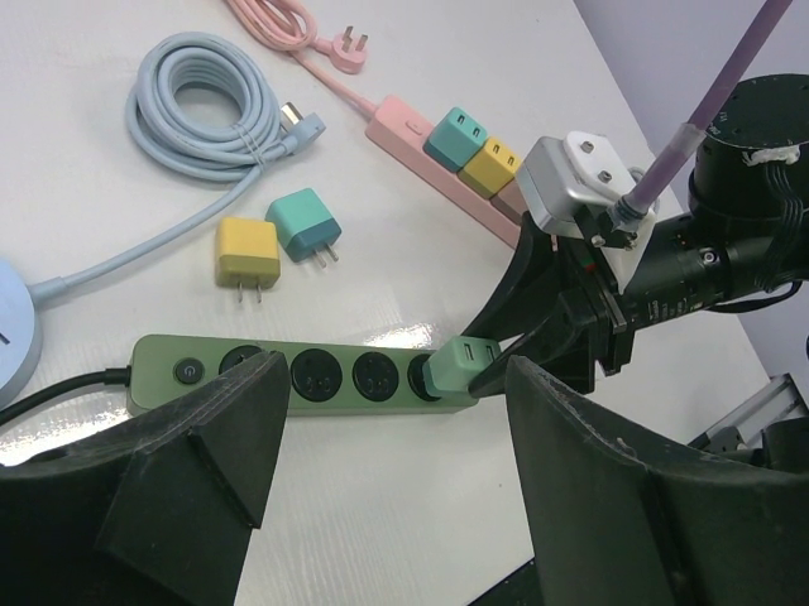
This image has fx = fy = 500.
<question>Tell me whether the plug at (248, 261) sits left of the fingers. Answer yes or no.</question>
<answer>yes</answer>
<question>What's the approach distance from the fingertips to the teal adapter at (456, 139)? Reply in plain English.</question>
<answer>For the fingertips to be even with the teal adapter at (456, 139), the arm must advance 32.0cm.</answer>
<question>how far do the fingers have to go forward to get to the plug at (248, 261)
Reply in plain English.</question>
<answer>Counting only the direction the gripper points, the plug at (248, 261) is ahead of the jaw tips by 15.6cm.</answer>
